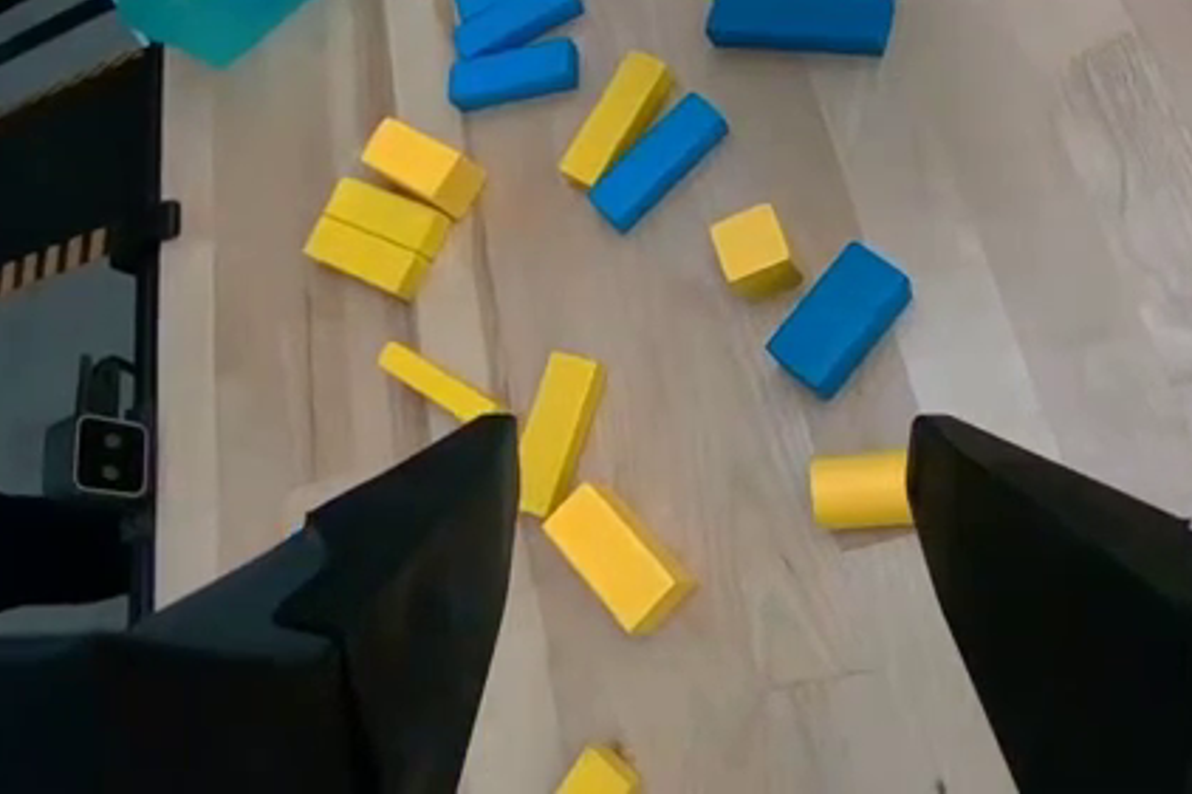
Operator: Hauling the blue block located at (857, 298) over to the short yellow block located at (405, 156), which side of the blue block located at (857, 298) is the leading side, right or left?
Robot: Left
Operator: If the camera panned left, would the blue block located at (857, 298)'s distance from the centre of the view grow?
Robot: Yes
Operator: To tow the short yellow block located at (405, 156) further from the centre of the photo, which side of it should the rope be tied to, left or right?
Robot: Left
